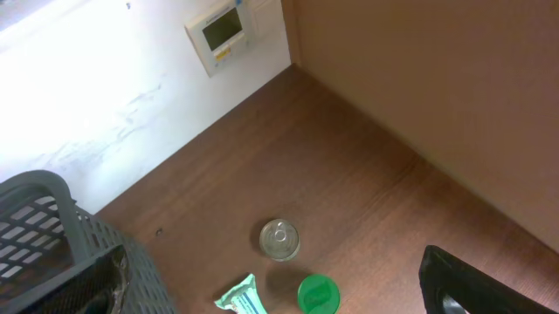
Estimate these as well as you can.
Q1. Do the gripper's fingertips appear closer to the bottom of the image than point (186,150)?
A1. Yes.

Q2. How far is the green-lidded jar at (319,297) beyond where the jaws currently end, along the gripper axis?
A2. Still 232 millimeters.

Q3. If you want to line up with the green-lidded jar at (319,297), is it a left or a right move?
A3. Should be right.

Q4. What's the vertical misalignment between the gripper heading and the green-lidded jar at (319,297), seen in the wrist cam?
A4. That's 306 millimeters down, gripper frame.

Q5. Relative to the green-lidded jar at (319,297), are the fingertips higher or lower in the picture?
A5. In the picture, the fingertips appear higher than the green-lidded jar at (319,297).

